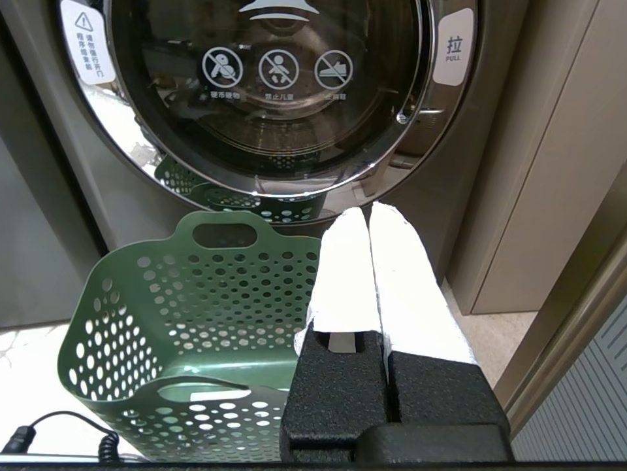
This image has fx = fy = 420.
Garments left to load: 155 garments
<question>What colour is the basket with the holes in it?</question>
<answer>Green</answer>
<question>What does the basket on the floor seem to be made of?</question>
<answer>It seems to be made of plastic.</answer>
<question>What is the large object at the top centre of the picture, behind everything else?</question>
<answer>It is the front of a laundry machine with a round door.</answer>
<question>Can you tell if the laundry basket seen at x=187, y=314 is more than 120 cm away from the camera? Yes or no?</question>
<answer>no</answer>
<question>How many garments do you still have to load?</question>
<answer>I still have 155 garments to load.</answer>
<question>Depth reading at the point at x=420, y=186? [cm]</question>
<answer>approximately 70.9 cm</answer>
